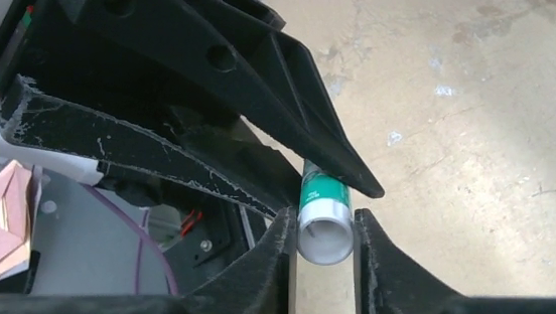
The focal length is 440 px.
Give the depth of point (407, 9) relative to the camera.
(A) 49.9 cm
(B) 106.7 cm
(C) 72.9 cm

(A) 49.9 cm

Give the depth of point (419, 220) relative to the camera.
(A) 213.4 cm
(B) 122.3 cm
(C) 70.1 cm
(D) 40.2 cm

(D) 40.2 cm

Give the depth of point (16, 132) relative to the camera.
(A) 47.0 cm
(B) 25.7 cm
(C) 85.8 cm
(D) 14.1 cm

(D) 14.1 cm

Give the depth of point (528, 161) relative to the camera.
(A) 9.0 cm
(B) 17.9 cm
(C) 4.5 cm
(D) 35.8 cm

(D) 35.8 cm

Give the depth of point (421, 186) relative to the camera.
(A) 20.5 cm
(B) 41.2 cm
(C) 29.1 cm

(B) 41.2 cm

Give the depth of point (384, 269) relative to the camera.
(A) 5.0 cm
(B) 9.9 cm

(B) 9.9 cm

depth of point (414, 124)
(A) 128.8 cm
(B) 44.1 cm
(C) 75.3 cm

(B) 44.1 cm

